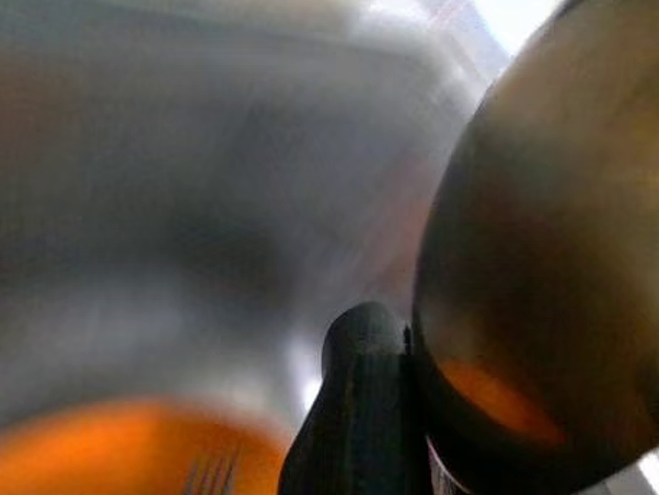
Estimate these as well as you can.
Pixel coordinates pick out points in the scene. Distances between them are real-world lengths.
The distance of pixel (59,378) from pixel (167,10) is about 15 cm.
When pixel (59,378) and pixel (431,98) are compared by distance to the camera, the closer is pixel (59,378).
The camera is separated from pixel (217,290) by 31 cm.
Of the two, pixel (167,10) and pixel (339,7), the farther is pixel (339,7).
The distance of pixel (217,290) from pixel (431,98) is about 15 cm.
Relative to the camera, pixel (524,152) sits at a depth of 7 cm.
